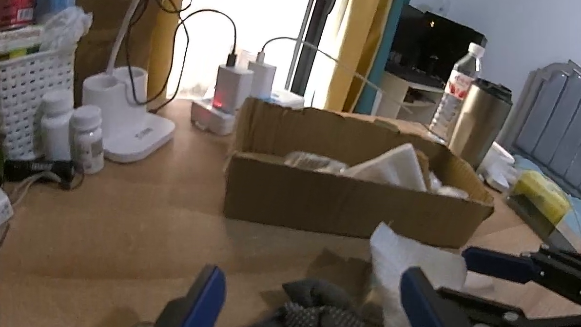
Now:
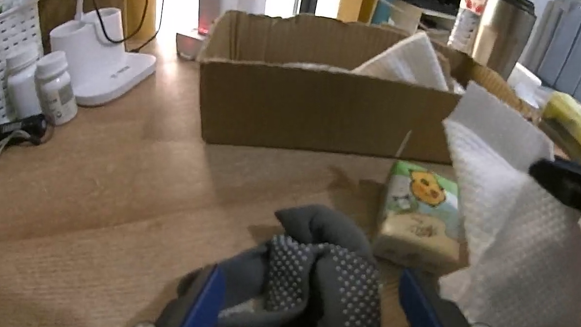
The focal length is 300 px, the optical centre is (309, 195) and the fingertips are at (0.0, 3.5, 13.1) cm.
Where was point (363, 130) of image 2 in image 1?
[355, 218]
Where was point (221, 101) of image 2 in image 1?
[245, 188]
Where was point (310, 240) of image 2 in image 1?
[312, 304]
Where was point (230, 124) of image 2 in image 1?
[248, 205]
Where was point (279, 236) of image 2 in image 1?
[288, 303]
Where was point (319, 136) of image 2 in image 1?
[319, 221]
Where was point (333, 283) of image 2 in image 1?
out of view
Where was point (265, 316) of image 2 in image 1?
out of view
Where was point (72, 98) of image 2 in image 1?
[101, 152]
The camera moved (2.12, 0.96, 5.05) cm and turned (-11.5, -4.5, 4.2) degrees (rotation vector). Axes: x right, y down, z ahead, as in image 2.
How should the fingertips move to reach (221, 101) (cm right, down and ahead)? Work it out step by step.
In image 1: (245, 188)
Lens distortion: too large to triangulate
Depth ≈ 17.5 cm
Right of the camera ≈ -5.5 cm
Down from the camera ≈ -5.9 cm
From the fingertips = (right, down, depth) − fingertips = (-5.5, -5.9, 17.5) − (0.0, 3.5, 13.1) = (-5.5, -9.4, 4.4) cm
Between the fingers? no
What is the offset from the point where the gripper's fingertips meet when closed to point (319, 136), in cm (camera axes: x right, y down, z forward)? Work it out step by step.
In image 1: (319, 221)
Lens distortion: small
Corrected for the turn = (319, 221) rotated by (11.5, 4.5, -4.2) degrees = (342, 159)
Shift in x = 342 − 319 = 23 px
Pixels from centre = 342 − 309 = 33 px
Depth = (focal length × move right − pixels from centre × move ahead) / shift = (300 × 2.12 − 33 × 5.05) / 23 = (636 − 166.65) / 23 = 469.35 / 23 = 20.4 cm
Right of the camera = (x − centre x) × depth / focal length = (319 − 309) × 20.4 / 300 = 0.7 cm
Down from the camera = (y − centre y) × depth / focal length = (136 − 195) × 20.4 / 300 = -4.0 cm
From the fingertips = (right, down, depth) − fingertips = (0.7, -4.0, 20.4) − (0.0, 3.5, 13.1) = (0.7, -7.5, 7.3) cm
Between the fingers? no
